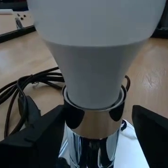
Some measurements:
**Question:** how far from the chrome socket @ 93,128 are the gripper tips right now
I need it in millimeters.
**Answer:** 23

